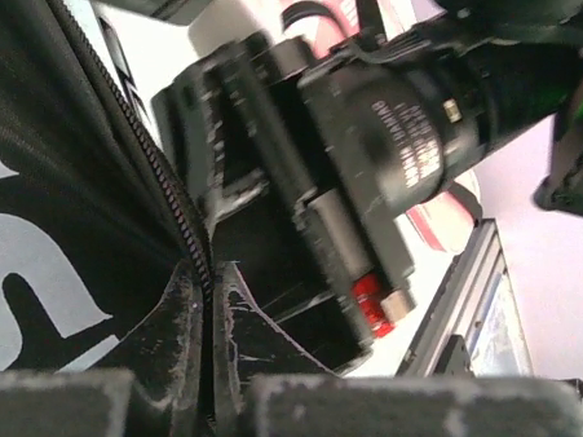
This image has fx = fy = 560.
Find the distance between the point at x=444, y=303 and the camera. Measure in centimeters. 61.7 centimetres
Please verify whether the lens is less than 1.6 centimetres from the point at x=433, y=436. no
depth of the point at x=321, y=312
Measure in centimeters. 17.0 centimetres
